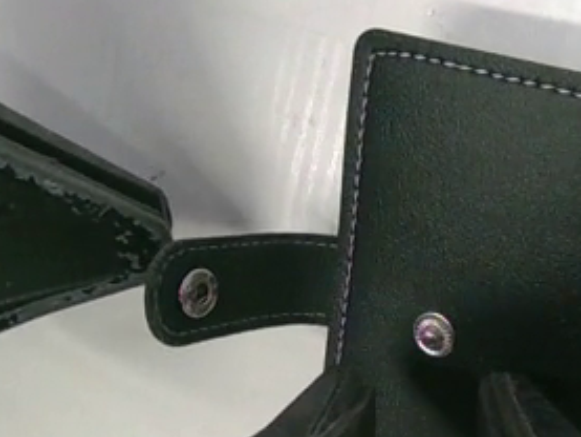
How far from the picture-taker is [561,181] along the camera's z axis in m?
0.135

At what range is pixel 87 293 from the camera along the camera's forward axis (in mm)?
179

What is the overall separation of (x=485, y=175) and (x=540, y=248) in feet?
0.053

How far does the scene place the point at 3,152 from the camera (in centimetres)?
17.0

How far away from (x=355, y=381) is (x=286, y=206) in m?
0.072

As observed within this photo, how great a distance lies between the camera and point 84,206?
0.175 meters

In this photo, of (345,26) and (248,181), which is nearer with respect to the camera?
(345,26)

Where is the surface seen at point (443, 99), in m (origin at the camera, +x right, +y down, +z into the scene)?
(0.027, -0.021, 0.145)

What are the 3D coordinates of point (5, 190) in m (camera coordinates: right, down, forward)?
(-0.054, -0.005, 0.171)

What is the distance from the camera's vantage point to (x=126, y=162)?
8.94 inches

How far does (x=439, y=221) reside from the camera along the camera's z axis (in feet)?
0.494

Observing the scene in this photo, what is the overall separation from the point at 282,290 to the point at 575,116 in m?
0.073

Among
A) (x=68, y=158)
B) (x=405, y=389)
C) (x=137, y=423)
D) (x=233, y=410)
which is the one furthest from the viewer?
(x=137, y=423)

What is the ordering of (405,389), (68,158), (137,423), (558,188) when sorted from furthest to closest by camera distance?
1. (137,423)
2. (68,158)
3. (405,389)
4. (558,188)

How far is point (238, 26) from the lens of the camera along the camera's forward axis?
0.197 metres

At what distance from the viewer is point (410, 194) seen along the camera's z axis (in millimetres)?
153

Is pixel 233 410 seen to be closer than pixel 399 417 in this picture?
No

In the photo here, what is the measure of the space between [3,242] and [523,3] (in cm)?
11.1

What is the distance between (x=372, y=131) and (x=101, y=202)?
0.191 ft

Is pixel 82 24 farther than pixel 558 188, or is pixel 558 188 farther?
pixel 82 24

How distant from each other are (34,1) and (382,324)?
0.453 ft

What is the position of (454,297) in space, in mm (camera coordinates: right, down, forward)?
(31, 15, 151)

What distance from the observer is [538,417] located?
10.7 cm
